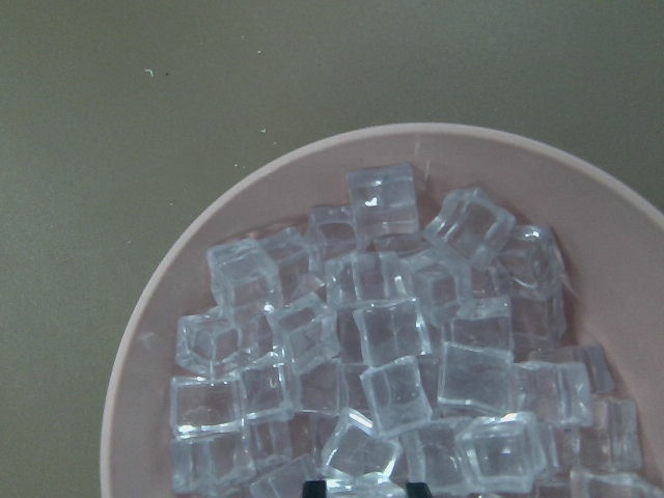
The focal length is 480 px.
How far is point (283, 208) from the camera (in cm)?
17.0
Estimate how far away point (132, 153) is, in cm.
28.4
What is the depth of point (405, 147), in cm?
15.9
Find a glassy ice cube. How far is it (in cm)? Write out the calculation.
Pixel: (471, 225)
Edge pixels: (442, 207), (502, 246)
Apparent size = √((502 - 442)² + (246 - 207)²) = 72 px
True size ≈ 2.5 cm
Depth = focal length × true size / apparent size = 480 × 2.5 / 72 = 16.7 cm
